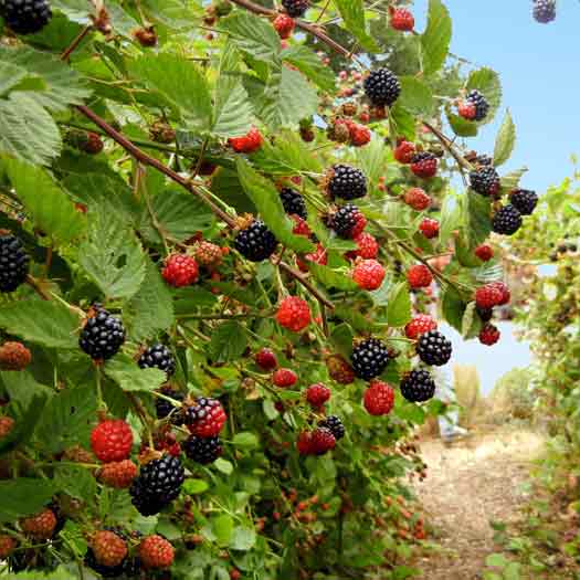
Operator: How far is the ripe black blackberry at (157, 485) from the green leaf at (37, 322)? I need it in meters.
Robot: 0.088
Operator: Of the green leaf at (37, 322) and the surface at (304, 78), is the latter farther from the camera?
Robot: yes
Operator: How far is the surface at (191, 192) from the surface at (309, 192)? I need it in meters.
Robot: 0.066
